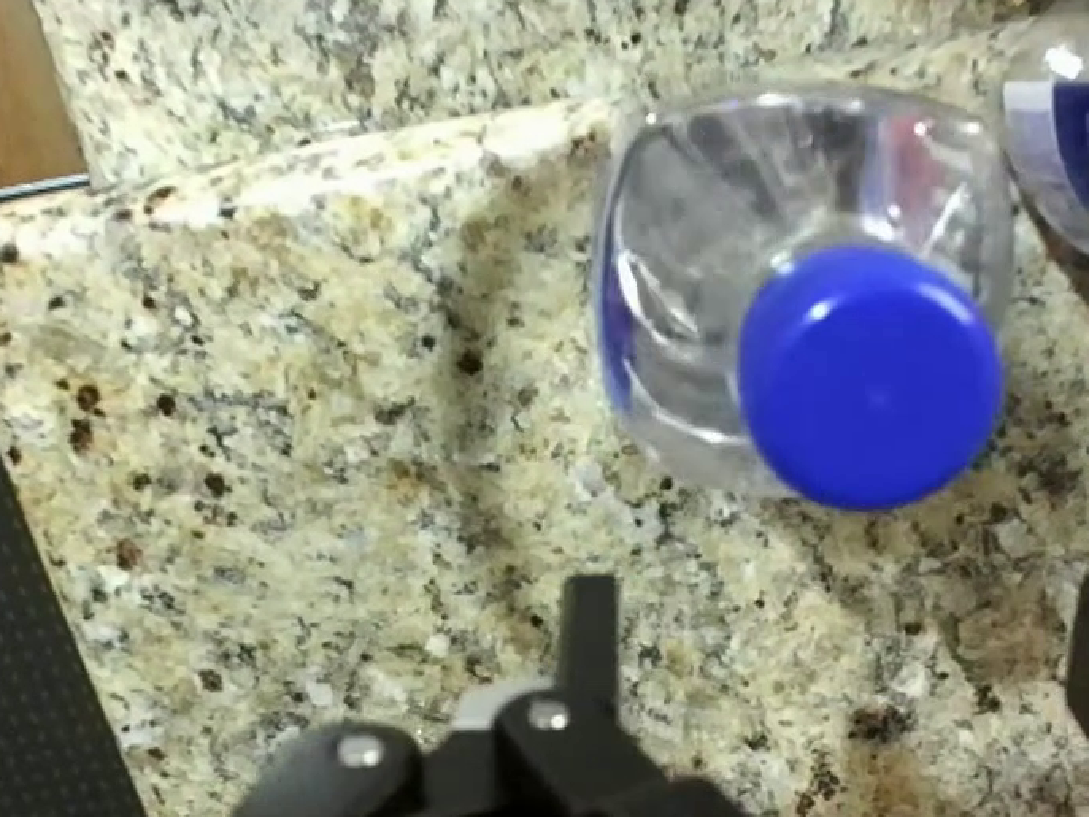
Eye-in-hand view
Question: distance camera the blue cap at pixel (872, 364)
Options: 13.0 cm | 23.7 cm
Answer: 13.0 cm

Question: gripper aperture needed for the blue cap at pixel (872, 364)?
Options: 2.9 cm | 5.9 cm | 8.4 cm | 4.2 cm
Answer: 2.9 cm

